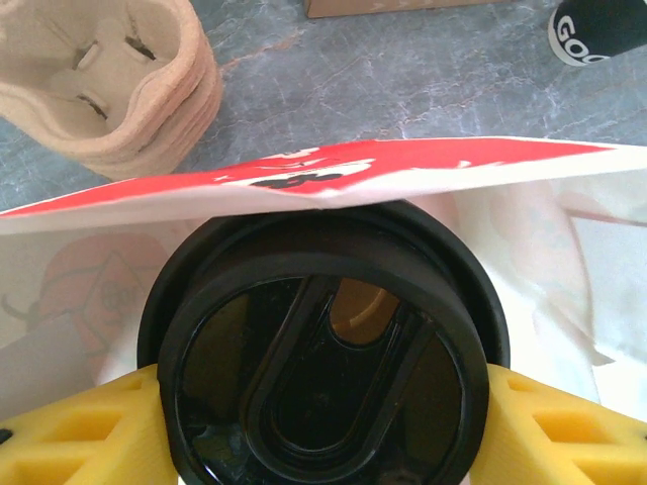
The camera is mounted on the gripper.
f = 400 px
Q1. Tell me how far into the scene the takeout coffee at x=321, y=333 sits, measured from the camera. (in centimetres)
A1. 8.4 centimetres

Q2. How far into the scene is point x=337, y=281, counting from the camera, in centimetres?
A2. 7.7 centimetres

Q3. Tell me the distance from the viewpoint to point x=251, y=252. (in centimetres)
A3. 7.8 centimetres

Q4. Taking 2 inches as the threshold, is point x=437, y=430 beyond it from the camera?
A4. yep

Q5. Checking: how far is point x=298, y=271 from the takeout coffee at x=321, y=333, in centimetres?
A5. 1.8 centimetres

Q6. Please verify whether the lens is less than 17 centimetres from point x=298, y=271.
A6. yep

